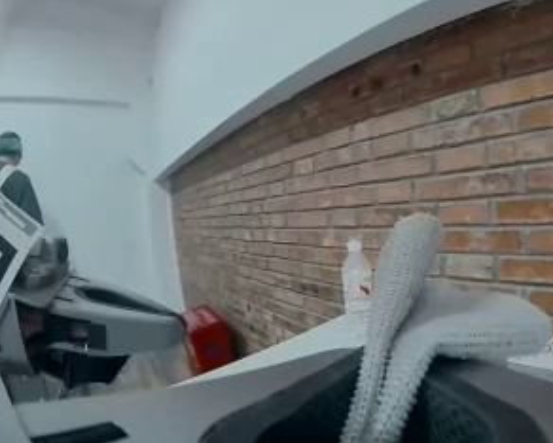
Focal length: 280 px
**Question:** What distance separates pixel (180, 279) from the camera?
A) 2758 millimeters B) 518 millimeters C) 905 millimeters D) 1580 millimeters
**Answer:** A

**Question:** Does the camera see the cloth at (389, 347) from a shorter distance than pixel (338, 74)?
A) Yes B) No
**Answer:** A

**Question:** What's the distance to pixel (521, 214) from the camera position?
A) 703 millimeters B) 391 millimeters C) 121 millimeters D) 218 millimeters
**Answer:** B

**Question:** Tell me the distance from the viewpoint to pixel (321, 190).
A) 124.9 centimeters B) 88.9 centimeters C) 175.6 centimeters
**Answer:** B

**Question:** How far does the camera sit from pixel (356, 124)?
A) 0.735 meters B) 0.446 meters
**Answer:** A

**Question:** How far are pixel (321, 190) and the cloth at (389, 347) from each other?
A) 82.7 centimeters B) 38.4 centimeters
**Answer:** A

